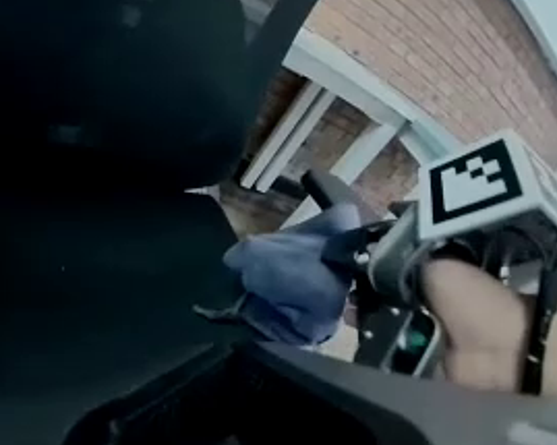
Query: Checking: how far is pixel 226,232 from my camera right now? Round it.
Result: 50 centimeters
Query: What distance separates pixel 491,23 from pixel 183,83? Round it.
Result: 149 centimeters
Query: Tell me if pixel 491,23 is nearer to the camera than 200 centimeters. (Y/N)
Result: Y
